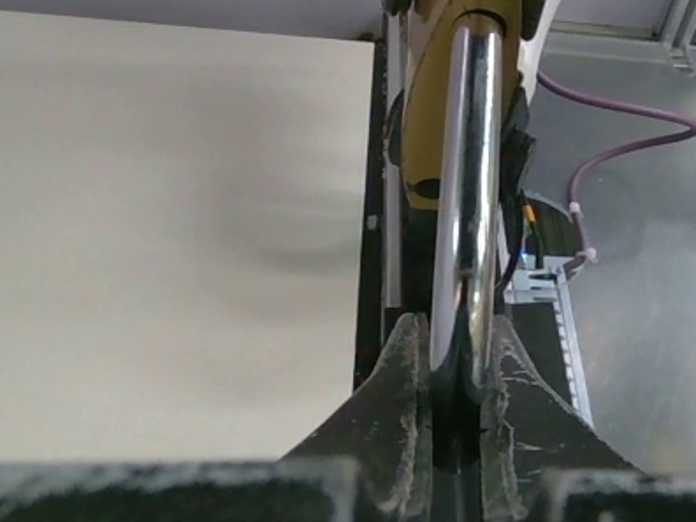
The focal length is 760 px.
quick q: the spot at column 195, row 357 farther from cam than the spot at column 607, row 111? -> No.
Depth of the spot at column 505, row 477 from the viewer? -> It's about 7.4 centimeters away.
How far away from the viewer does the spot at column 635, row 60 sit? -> I'd say 72.2 centimeters.
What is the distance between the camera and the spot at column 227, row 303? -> The camera is 51.9 centimeters from the spot at column 227, row 303.
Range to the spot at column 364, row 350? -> The camera is 50.0 centimeters from the spot at column 364, row 350.
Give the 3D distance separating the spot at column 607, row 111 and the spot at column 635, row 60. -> I get 10.0 centimeters.
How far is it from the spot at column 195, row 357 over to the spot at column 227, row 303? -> Estimated: 4.5 centimeters.
